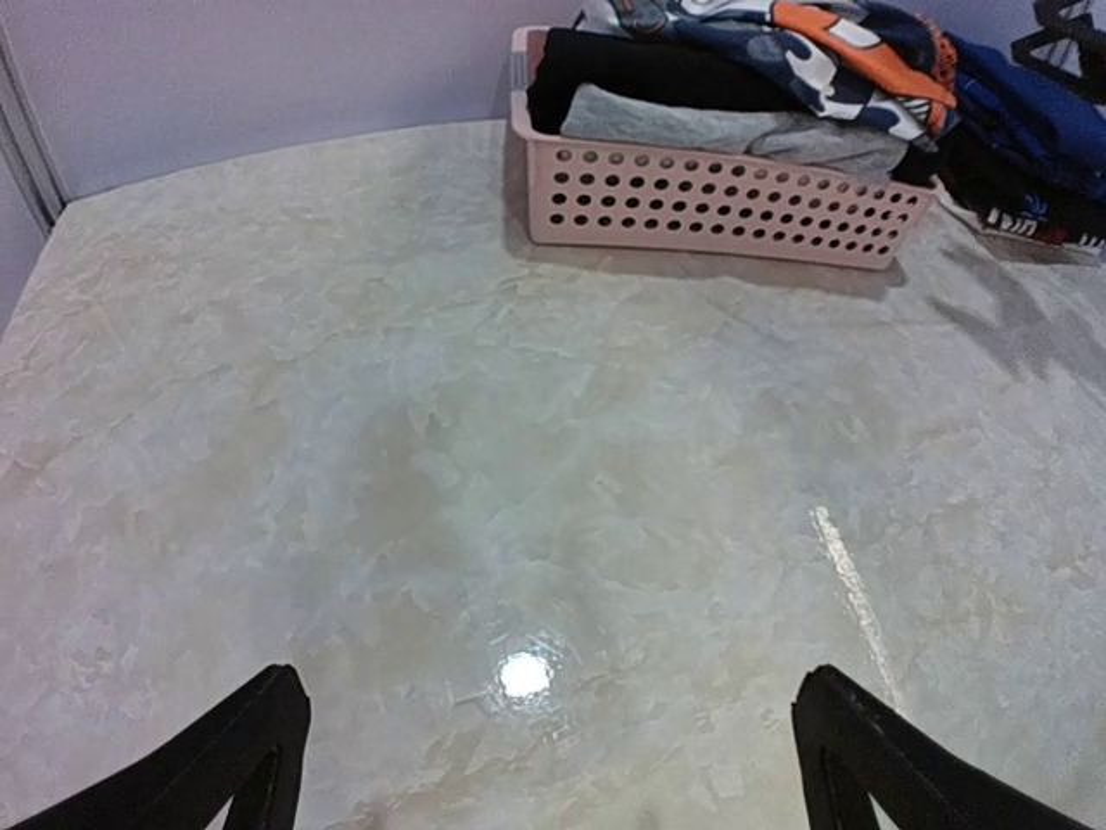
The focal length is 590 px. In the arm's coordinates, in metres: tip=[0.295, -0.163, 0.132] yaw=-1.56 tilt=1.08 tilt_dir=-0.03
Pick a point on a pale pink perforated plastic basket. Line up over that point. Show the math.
Pale pink perforated plastic basket: pixel (597, 191)
Spot straight below the gripper: (519, 751)
Offset right in the image ≈ 0.034 m
Offset up in the image ≈ 0.287 m
Image right, in the arm's axes = (cos(yaw), sin(yaw)) = (cos(-1.56), sin(-1.56)) = (0.011, -1.000)
Image up, in the arm's axes = (-sin(yaw), cos(yaw)) = (1.000, 0.011)
Move = offset right × image right + offset up × image up = 0.034 × (0.011, -1.000) + 0.287 × (1.000, 0.011) = (0.287, -0.031) m
Goal = tip + move = (0.295, -0.163) + (0.287, -0.031) = (0.582, -0.194) m
Distance to move = √(0.287² + (-0.031)²) = 0.289 m
Lined up before the move (within 0.02 m)? 0.289 ≥ 0.02, so no
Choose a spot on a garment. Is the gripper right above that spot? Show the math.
Garment: pixel (785, 137)
Spot straight below the gripper: (519, 751)
Offset right in the image ≈ 0.132 m
Offset up in the image ≈ 0.278 m
Image right, in the arm's axes = (cos(yaw), sin(yaw)) = (cos(-1.56), sin(-1.56)) = (0.011, -1.000)
Image up, in the arm's axes = (-sin(yaw), cos(yaw)) = (1.000, 0.011)
Move = offset right × image right + offset up × image up = 0.132 × (0.011, -1.000) + 0.278 × (1.000, 0.011) = (0.279, -0.129) m
Goal = tip + move = (0.295, -0.163) + (0.279, -0.129) = (0.574, -0.292) m
Distance to move = √(0.279² + (-0.129)²) = 0.307 m
Lined up (within 0.02 m)? 0.307 ≥ 0.02, so no
